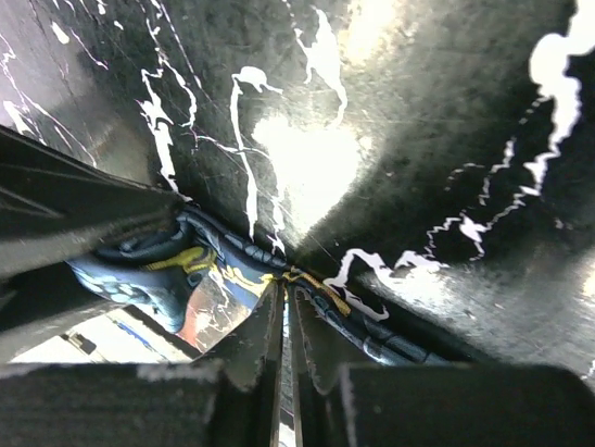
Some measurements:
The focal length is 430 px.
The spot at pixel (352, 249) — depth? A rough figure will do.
Depth: 12 centimetres.
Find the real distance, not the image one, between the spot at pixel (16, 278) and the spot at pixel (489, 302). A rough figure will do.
That's roughly 16 centimetres.
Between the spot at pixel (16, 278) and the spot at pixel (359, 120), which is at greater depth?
The spot at pixel (16, 278) lies farther out.
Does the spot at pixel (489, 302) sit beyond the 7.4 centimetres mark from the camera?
yes
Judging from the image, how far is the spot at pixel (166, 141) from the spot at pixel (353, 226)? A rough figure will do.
It's about 7 centimetres.
